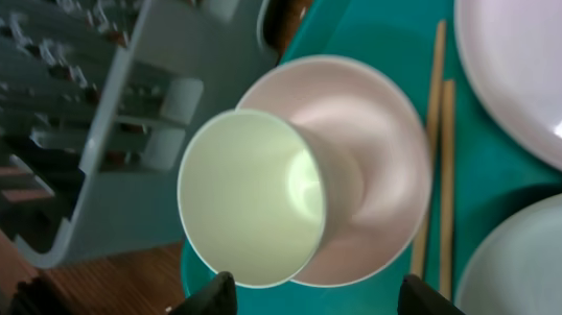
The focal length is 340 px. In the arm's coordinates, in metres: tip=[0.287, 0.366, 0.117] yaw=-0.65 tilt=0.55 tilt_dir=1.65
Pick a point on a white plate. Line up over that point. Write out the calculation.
White plate: at (556, 34)
Spot straight below the gripper: (378, 231)
Error right in the picture ≈ 0.082 m
Error up in the picture ≈ 0.100 m
Picture right, in the arm's axes = (cos(yaw), sin(yaw)) = (cos(-0.65), sin(-0.65)) = (0.796, -0.605)
Picture up, in the arm's axes = (-sin(yaw), cos(yaw)) = (0.605, 0.796)
Move = error right × picture right + error up × picture up = 0.082 × (0.796, -0.605) + 0.100 × (0.605, 0.796) = (0.126, 0.030) m
New position = tip + move = (0.287, 0.366) + (0.126, 0.030) = (0.413, 0.396) m
Length of the move = √(0.126² + 0.030²) = 0.130 m
Lined up to begin with (within 0.02 m)? 0.130 ≥ 0.02, so no
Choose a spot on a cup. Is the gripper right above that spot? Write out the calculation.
Cup: at (271, 184)
Spot straight below the gripper: (378, 231)
Error right in the picture ≈ -0.060 m
Error up in the picture ≈ 0.022 m
Picture right, in the arm's axes = (cos(yaw), sin(yaw)) = (cos(-0.65), sin(-0.65)) = (0.796, -0.605)
Picture up, in the arm's axes = (-sin(yaw), cos(yaw)) = (0.605, 0.796)
Move = error right × picture right + error up × picture up = -0.060 × (0.796, -0.605) + 0.022 × (0.605, 0.796) = (-0.034, 0.054) m
New position = tip + move = (0.287, 0.366) + (-0.034, 0.054) = (0.253, 0.420) m
Length of the move = √((-0.034)² + 0.054²) = 0.064 m
Lined up (within 0.02 m)? 0.064 ≥ 0.02, so no
